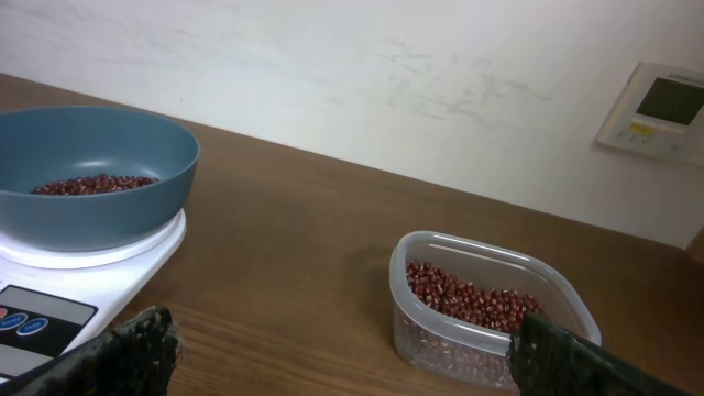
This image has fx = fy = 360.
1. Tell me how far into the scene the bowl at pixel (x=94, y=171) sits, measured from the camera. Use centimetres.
Approximately 35.5 cm.
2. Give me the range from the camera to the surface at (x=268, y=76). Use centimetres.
Approximately 58.7 cm.
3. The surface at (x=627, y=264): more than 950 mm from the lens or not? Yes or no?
No.
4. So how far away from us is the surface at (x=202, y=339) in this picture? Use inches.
Approximately 10.8 in.
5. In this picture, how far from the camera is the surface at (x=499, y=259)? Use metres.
Approximately 0.337 m.
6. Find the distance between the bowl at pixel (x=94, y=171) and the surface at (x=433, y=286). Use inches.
Approximately 13.7 in.
